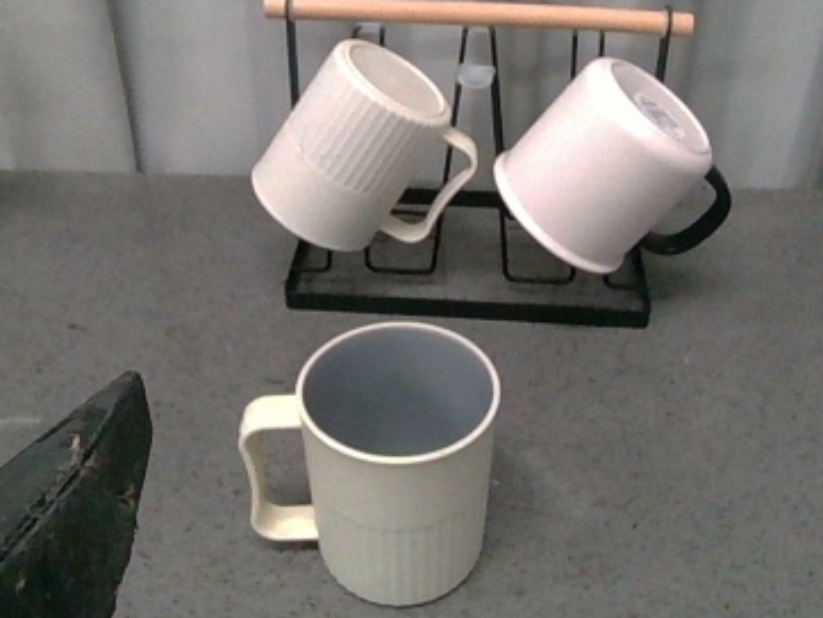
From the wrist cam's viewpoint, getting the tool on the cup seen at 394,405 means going down.
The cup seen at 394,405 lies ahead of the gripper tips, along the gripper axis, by 0.25 m.
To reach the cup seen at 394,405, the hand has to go left.
